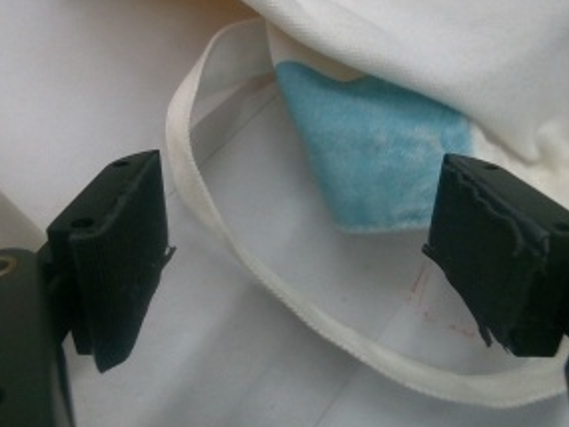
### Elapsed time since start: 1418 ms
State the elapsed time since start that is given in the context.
The elapsed time since start is 1418 ms.

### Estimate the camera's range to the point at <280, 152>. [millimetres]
179

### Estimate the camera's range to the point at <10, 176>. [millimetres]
171

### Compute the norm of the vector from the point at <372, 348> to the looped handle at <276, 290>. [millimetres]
36

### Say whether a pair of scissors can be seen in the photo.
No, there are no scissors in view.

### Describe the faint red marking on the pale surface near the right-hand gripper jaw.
Thin, broken lines forming a corner

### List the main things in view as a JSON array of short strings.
["white fabric with a blue patch", "white fabric strap", "black gripper jaws", "pale work surface"]

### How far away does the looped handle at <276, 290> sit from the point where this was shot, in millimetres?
146

